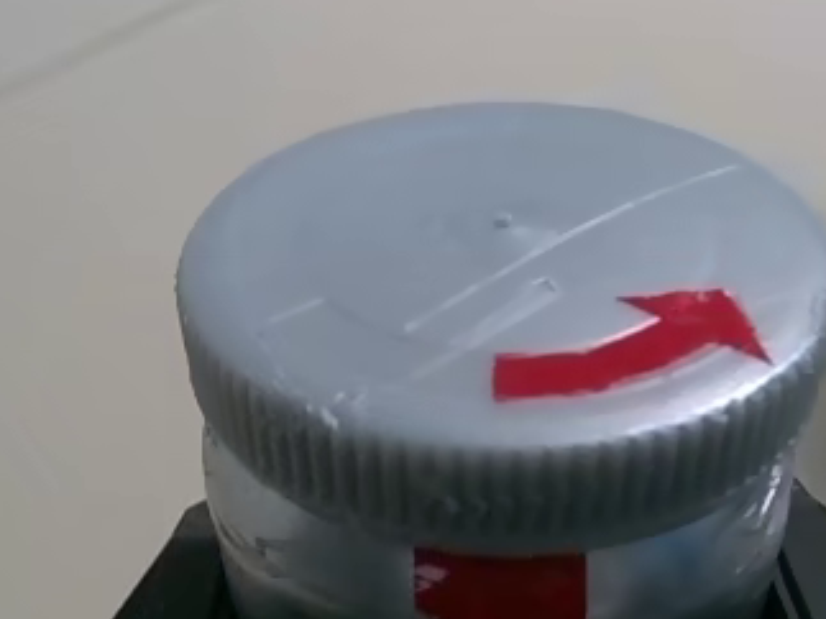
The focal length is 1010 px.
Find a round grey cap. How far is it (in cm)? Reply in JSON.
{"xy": [502, 328], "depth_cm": 7.1}
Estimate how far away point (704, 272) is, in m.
0.075
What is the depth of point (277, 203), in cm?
8.3
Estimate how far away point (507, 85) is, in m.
0.425
